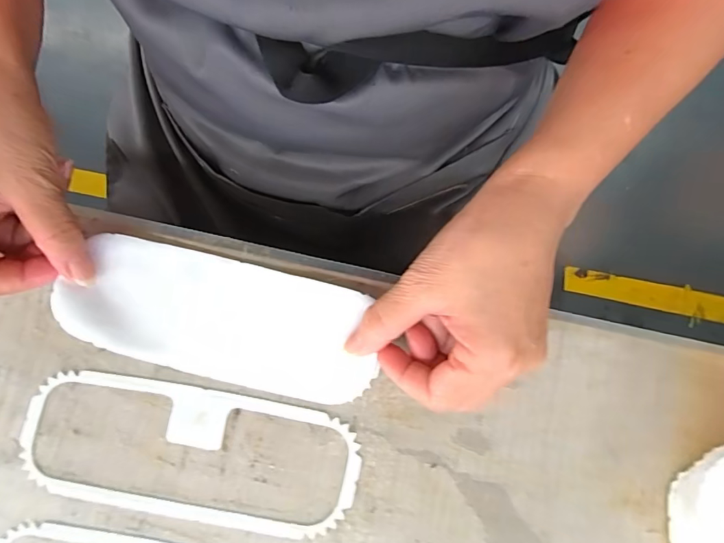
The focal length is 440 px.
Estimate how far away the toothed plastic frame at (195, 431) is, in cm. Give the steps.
Edges: (22, 424), (357, 482)
Real span ≈ 19.5 cm
Span in pixels = √((357 - 22)² + (482 - 424)²) = 340 px
Distance = focal length × real span / span in pixels = 440 × 19.5 / 340 = 25.2 cm
